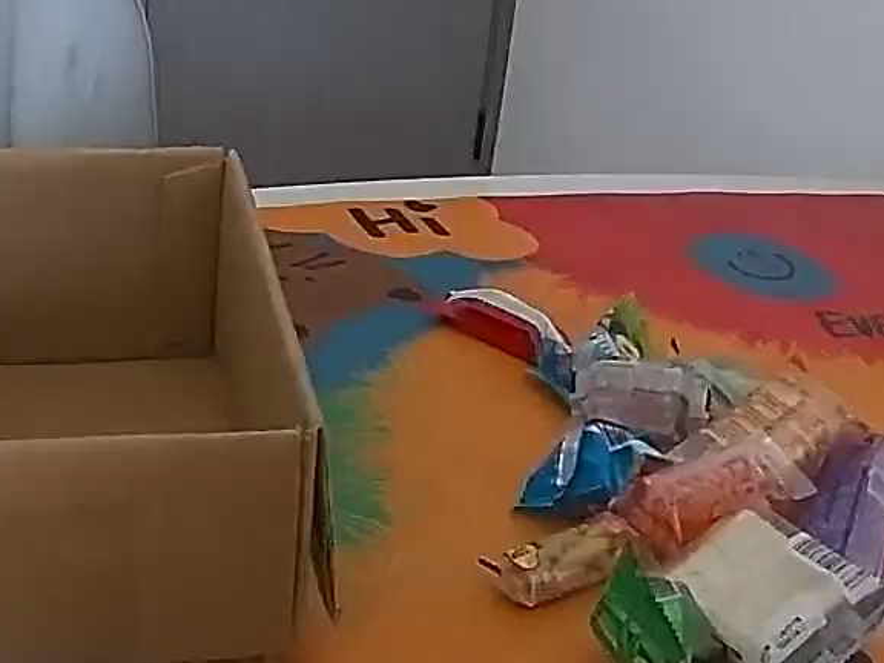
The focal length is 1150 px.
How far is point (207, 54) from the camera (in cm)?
197.6
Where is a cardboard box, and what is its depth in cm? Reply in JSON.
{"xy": [26, 451], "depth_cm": 27.1}
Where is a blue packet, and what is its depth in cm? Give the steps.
Location: (590, 465)
Endpoints: (543, 513), (623, 429)
Apparent size = sqrt((623 - 543)**2 + (513 - 429)**2) = 116 px
Physical size ~ 4.4 cm
Depth = focal length * physical size / apparent size = 1150 * 4.4 / 116 = 43.6 cm
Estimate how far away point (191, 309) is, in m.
0.470
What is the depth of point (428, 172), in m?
2.243
